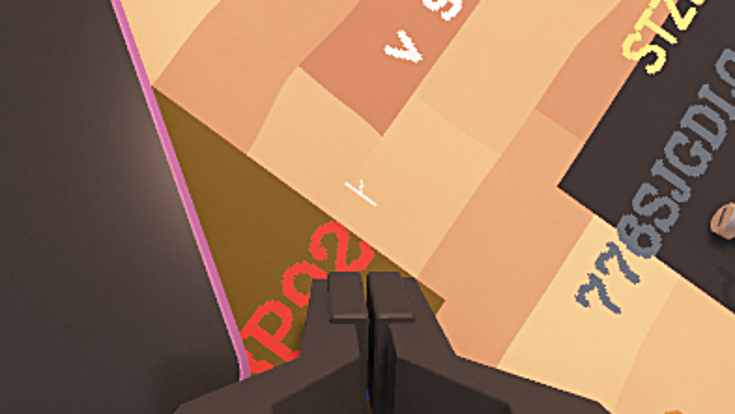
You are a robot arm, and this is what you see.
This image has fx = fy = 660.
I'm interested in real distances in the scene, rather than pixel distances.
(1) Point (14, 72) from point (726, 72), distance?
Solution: 170 millimetres
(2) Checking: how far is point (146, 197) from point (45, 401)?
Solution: 44 millimetres
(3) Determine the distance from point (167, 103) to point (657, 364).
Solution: 125 millimetres
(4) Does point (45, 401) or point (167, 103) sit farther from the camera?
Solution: Point (167, 103)
